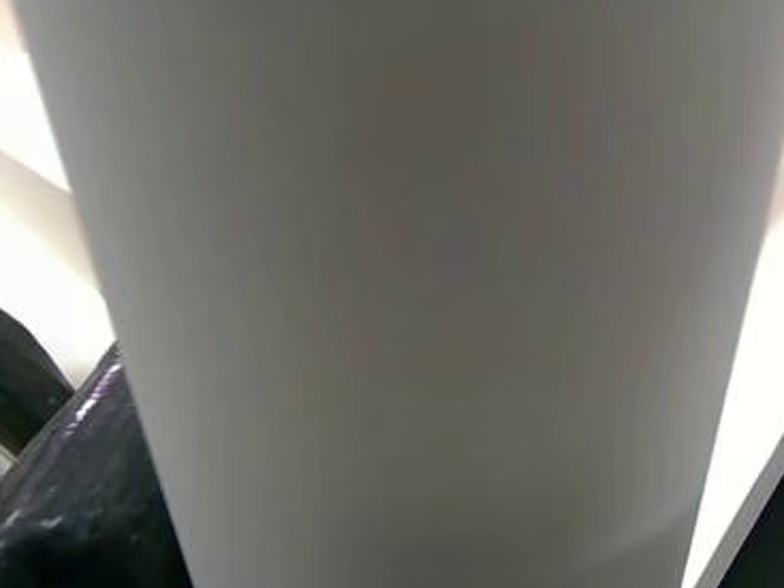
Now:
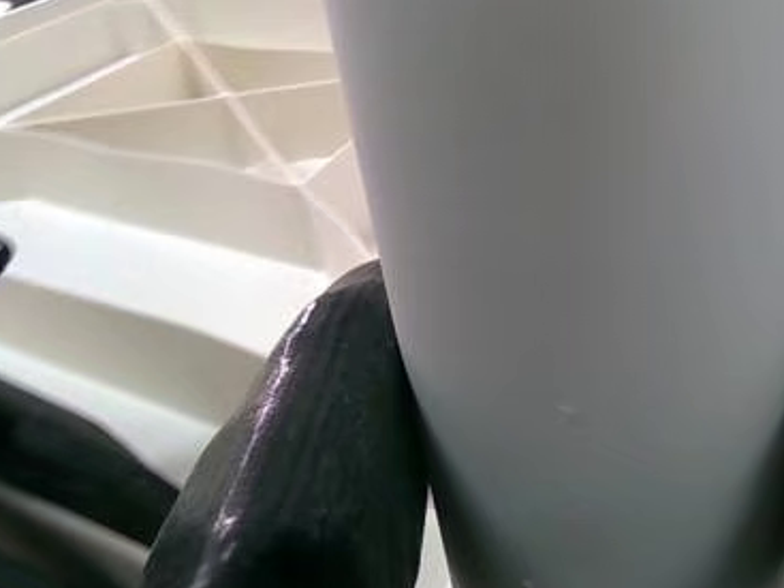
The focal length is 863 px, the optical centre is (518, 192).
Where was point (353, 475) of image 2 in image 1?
on the gripper
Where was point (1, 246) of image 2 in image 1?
out of view
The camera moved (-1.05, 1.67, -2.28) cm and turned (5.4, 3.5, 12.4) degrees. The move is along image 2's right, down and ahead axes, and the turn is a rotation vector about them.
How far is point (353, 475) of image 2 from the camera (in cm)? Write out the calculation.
Match in image 1: it moves with the camera, so can't triangulate
Depth ≈ 6.1 cm
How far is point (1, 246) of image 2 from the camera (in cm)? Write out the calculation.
Match in image 1: out of view, so can't triangulate
Depth ≈ 20.7 cm
